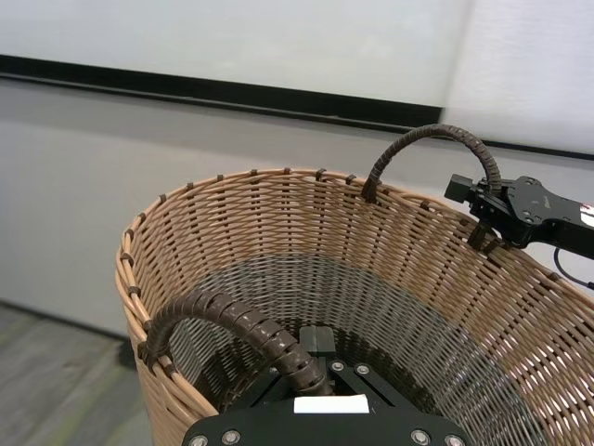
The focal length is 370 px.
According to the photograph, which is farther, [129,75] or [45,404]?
[45,404]

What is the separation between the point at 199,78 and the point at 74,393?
115.5cm

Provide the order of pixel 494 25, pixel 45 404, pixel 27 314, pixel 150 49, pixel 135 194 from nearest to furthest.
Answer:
1. pixel 494 25
2. pixel 150 49
3. pixel 135 194
4. pixel 45 404
5. pixel 27 314

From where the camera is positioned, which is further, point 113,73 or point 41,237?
point 41,237

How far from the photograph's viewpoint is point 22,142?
100.7cm

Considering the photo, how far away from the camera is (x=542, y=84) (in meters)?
0.671

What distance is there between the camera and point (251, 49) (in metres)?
0.708

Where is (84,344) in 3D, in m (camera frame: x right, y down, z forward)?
(-0.817, 0.461, 1.419)

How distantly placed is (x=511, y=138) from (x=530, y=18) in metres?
0.209

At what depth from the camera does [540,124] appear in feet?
2.276

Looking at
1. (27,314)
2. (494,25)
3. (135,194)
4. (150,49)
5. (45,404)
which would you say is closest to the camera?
(494,25)

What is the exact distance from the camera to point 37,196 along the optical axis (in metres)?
1.112

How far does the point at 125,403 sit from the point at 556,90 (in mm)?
1473

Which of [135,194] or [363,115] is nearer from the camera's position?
[363,115]

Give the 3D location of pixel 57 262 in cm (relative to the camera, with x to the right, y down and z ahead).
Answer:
(-83.4, 12.6, 127.8)

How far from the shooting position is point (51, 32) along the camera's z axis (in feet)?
2.662

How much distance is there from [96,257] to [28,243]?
0.896 feet

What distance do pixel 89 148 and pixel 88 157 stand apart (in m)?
0.030

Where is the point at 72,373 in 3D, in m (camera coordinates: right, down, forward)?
(-0.800, 0.535, 1.313)

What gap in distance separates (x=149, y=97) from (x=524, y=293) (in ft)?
2.654

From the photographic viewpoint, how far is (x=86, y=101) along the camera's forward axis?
884mm

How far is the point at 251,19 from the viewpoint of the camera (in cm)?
67.7

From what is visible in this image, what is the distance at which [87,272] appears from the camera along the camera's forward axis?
4.150 ft
